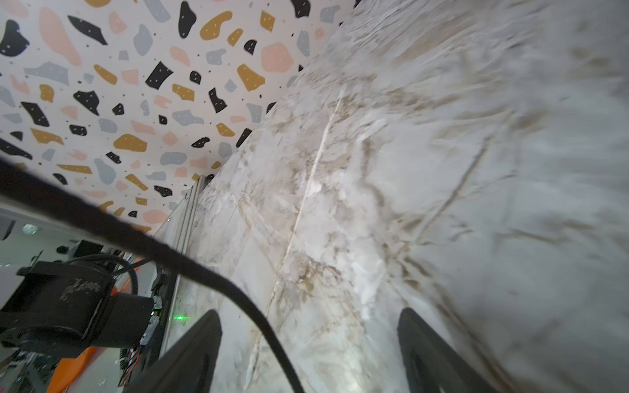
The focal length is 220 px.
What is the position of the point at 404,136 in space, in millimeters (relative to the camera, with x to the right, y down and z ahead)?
(74, -42, 171)

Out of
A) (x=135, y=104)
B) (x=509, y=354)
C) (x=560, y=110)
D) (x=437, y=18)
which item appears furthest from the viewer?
(x=135, y=104)

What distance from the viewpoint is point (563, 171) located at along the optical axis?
100mm

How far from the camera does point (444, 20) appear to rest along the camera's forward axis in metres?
0.197

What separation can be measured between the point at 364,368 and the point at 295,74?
47.4 centimetres

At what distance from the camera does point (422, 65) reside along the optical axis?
0.627ft

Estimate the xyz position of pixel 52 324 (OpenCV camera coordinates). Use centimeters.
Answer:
(-27.3, 12.9, 23.4)

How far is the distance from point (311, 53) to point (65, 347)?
546 millimetres

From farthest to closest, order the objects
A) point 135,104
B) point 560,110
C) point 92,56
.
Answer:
point 135,104
point 92,56
point 560,110

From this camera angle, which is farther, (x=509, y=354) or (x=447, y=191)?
(x=447, y=191)

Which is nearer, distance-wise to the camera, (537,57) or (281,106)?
(537,57)

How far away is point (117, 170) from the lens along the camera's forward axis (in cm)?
50.5

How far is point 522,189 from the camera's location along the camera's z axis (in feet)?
0.353

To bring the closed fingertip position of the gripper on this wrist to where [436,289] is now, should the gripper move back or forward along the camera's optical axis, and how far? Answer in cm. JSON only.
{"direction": "forward", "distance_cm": 1.9}

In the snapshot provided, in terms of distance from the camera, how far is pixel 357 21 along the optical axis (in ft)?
1.062

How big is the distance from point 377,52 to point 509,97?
0.159 metres

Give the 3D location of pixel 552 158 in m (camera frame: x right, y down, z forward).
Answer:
(0.116, -0.016, 0.105)

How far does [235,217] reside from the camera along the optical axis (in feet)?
1.030

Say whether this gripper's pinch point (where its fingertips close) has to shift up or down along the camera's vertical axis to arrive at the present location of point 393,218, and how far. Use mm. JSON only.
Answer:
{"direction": "up", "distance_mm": 35}

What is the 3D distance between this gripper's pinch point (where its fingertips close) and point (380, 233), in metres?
0.078

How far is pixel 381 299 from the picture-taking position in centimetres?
13.0

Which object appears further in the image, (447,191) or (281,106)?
(281,106)

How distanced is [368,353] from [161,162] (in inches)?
22.33

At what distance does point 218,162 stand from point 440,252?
20.77 inches

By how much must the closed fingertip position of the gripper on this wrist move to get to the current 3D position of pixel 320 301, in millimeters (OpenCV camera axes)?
(9, 21, 64)

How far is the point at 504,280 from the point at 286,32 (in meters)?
0.469

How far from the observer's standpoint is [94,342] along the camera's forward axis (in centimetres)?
27.2
